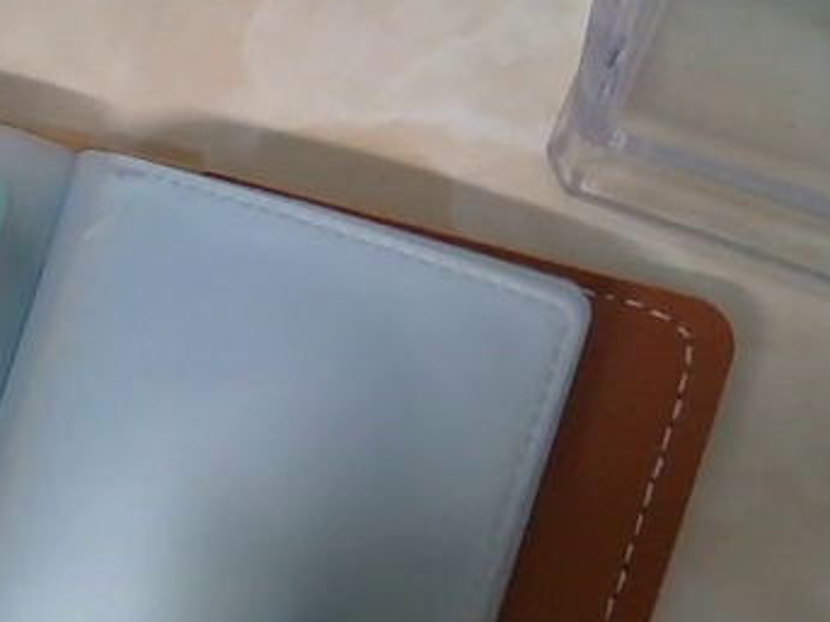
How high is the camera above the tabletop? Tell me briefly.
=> The camera is at 10.4 cm.
